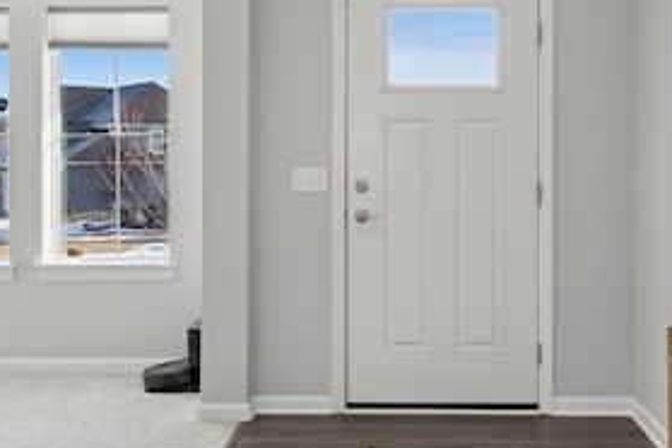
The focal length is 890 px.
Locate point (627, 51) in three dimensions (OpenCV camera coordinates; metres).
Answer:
(1.33, -0.79, 3.95)

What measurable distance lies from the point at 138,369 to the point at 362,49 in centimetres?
221

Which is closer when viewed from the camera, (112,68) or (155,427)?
(155,427)

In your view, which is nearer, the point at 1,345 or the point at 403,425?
the point at 403,425

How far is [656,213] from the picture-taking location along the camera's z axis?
3.63 meters

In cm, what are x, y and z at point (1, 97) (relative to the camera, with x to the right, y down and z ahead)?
(-185, -71, 505)

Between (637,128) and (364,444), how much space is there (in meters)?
1.81

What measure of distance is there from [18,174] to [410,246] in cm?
229

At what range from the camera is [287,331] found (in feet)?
13.6

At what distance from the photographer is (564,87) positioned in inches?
157

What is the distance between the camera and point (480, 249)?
13.3 feet

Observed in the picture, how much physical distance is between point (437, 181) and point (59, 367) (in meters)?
2.41

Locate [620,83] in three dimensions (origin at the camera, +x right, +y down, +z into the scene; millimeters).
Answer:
(1300, -644, 3957)

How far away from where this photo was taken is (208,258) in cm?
401

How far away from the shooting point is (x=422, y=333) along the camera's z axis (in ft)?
13.4

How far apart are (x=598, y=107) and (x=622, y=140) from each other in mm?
189

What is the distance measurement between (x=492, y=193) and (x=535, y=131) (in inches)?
13.7

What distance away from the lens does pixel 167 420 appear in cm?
410

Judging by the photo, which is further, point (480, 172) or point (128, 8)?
point (128, 8)

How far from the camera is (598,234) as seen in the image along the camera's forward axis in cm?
401

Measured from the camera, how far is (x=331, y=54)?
13.2 feet
